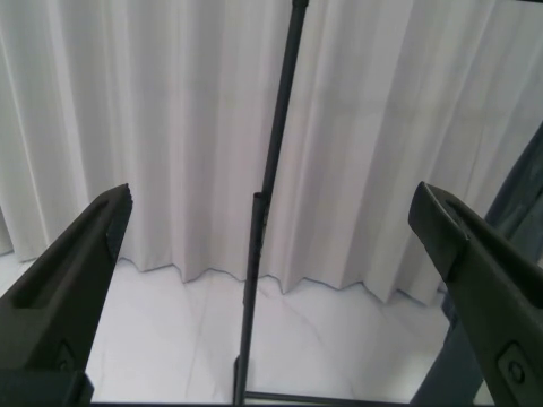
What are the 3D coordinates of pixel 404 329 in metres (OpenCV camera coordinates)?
(0.494, 0.474, 1.408)

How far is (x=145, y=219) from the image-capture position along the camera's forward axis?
1.403 metres

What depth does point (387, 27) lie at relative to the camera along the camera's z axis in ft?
3.521

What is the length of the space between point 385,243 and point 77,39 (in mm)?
1293

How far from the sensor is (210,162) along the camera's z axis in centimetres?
133.4

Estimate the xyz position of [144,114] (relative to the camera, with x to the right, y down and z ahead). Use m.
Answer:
(-0.432, -0.300, 1.211)

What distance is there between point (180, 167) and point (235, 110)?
28.8 centimetres

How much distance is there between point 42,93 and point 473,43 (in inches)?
52.59

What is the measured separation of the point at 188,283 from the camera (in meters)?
1.472

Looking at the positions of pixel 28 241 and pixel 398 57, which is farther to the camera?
pixel 28 241

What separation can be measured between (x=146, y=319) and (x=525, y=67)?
145.0cm

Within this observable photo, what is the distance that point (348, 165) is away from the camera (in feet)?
4.364

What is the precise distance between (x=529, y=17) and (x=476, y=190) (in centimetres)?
52.9

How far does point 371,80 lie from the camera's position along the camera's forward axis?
1.164 meters

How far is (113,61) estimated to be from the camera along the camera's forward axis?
1.133 meters

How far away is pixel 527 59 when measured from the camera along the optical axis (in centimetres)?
110.8

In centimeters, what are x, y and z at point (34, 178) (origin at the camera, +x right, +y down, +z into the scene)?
(-86.2, -9.2, 126.0)

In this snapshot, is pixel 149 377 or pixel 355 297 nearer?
pixel 149 377

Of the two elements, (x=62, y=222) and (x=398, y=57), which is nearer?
(x=398, y=57)

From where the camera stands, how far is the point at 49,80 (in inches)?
44.94

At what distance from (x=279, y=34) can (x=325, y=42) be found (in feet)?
0.440
